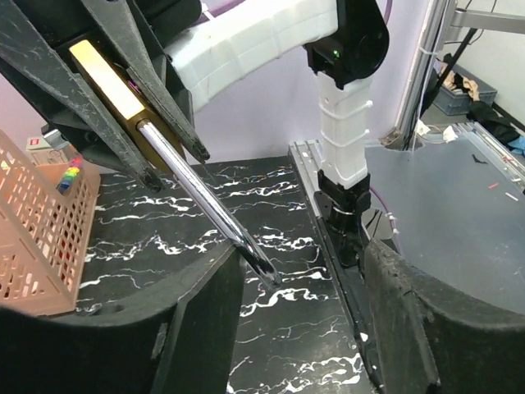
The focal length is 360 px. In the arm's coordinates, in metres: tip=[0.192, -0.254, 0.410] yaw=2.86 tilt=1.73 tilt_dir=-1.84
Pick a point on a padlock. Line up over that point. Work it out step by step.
Padlock: at (107, 77)
Going straight down, the gripper lands: below the picture
Gap right in the picture ~ -0.082 m
Gap up in the picture ~ 0.035 m
Picture right, in the arm's axes = (cos(yaw), sin(yaw)) = (cos(2.86), sin(2.86)) = (-0.961, 0.278)
Picture up, in the arm's axes = (-sin(yaw), cos(yaw)) = (-0.278, -0.961)
Move = gap right * picture right + gap up * picture up = -0.082 * (-0.961, 0.278) + 0.035 * (-0.278, -0.961) = (0.069, -0.056) m
Goal = tip + move = (0.192, -0.254) + (0.069, -0.056) = (0.261, -0.310) m
Length of the move = sqrt(0.069**2 + (-0.056)**2) = 0.089 m
Lined up to begin with (within 0.02 m)? 0.089 >= 0.02, so no
